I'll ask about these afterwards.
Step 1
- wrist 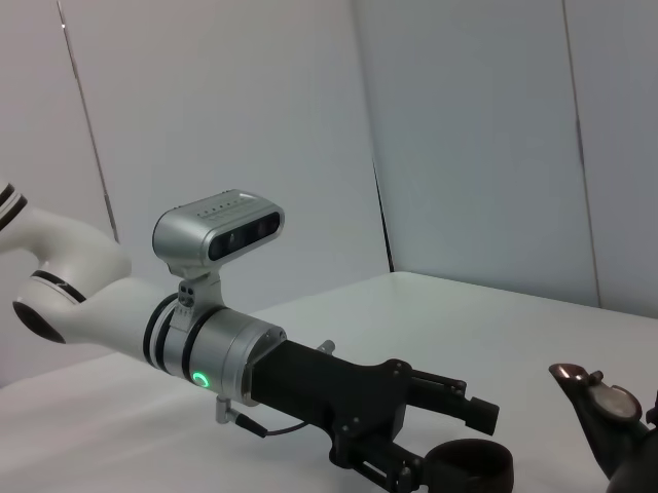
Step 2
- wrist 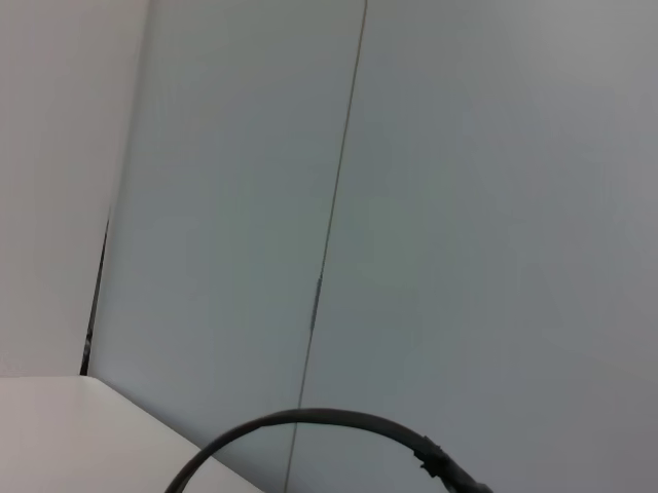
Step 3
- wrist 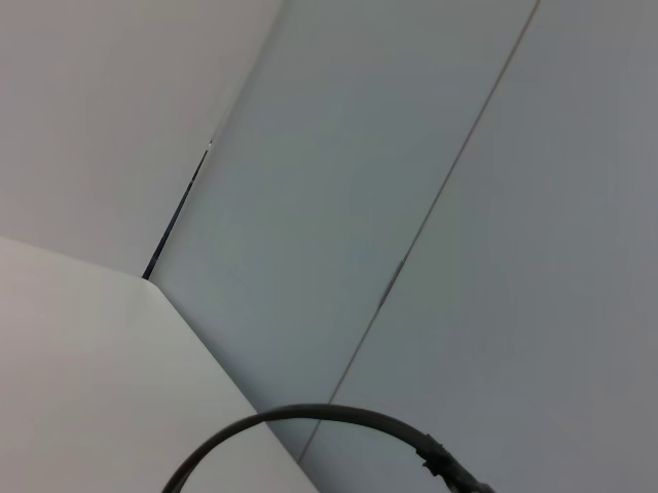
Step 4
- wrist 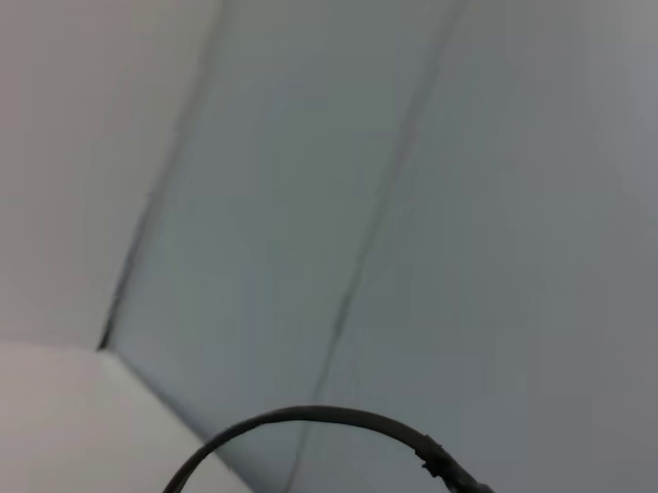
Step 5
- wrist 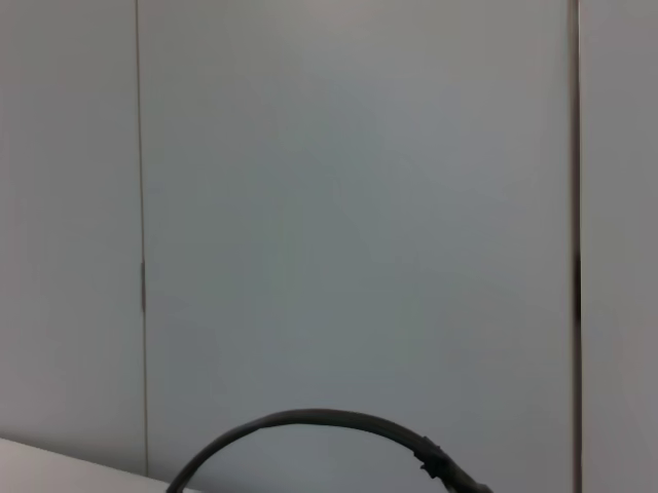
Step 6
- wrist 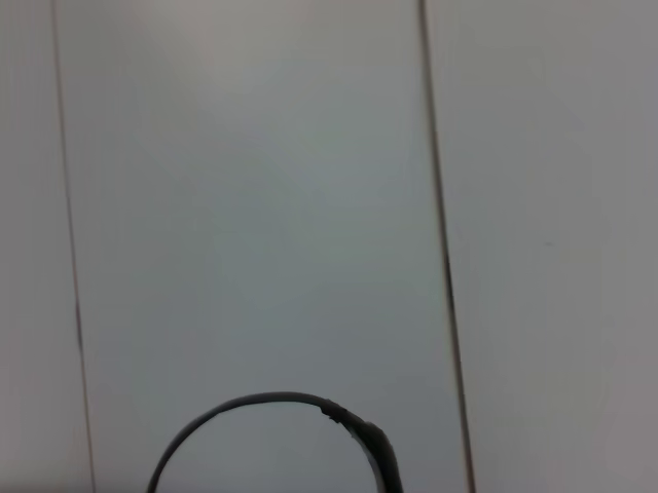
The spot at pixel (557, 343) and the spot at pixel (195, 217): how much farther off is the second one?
13cm
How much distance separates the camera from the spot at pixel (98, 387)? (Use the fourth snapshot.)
69cm
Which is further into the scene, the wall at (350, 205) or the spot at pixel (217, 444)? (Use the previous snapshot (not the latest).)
The spot at pixel (217, 444)
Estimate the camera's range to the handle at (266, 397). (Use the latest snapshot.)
57cm
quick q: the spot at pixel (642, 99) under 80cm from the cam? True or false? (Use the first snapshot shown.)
True
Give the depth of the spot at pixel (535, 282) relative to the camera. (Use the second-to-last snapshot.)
41cm
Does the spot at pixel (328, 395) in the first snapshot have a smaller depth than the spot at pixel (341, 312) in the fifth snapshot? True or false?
True
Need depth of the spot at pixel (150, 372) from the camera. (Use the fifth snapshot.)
59cm
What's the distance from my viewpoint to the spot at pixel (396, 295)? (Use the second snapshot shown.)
51cm
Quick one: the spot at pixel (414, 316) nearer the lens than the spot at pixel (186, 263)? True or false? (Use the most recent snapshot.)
True
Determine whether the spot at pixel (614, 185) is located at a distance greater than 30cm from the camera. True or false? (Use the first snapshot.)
True
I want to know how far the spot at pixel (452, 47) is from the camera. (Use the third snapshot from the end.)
52cm
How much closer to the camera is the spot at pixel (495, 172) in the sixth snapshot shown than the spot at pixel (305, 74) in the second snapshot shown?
11cm
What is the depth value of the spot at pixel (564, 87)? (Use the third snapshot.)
48cm
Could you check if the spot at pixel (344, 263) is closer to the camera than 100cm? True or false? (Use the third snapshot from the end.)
True
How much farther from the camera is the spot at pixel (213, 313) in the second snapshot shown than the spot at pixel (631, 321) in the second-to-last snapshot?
28cm
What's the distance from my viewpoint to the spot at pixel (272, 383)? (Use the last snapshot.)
57cm
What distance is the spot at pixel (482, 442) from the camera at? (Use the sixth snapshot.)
49cm
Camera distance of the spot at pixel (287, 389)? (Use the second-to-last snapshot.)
52cm
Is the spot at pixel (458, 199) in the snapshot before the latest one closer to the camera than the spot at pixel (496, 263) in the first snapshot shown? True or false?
True
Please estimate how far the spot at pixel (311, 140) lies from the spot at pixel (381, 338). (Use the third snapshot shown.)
25cm
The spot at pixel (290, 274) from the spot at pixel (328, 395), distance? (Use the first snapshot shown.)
56cm
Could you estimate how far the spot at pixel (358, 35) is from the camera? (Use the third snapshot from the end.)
60cm
